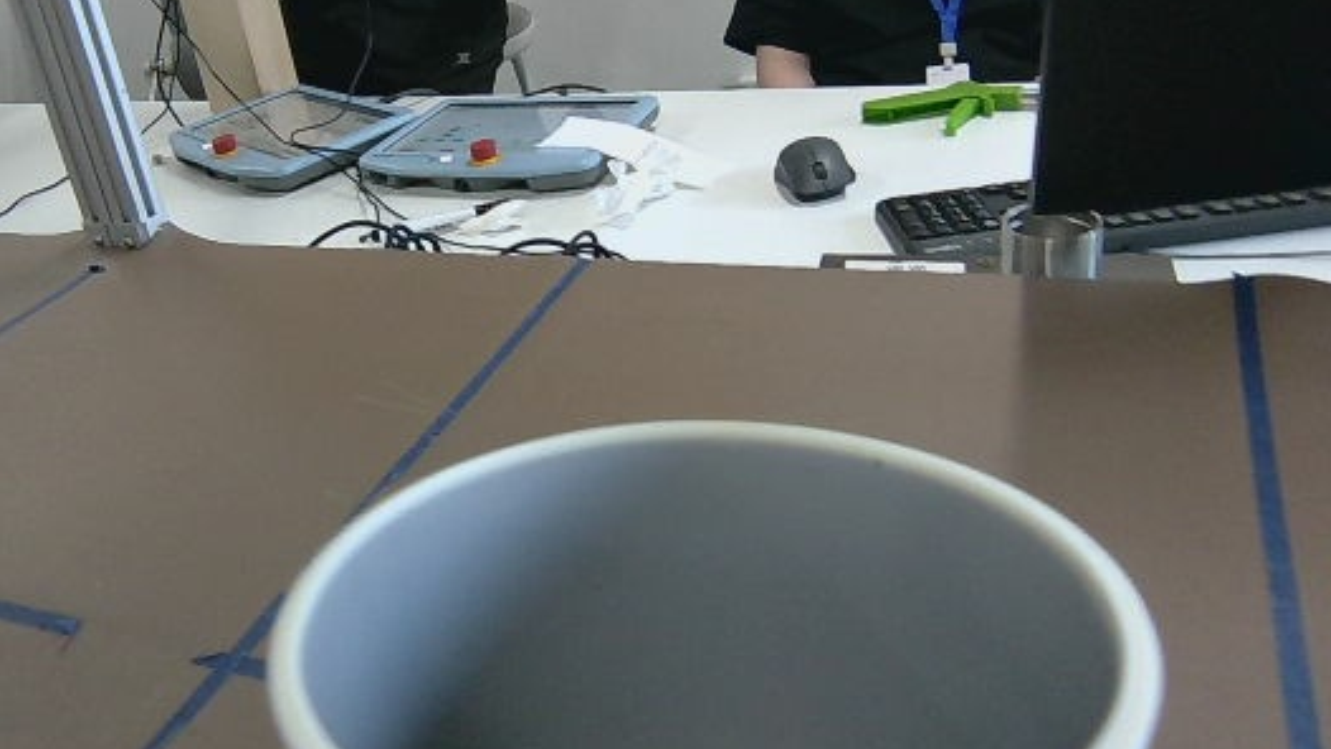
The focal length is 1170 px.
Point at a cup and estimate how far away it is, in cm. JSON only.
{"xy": [676, 666], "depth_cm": 15.7}
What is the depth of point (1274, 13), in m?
0.637
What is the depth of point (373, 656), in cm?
13.2
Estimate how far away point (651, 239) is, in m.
1.078
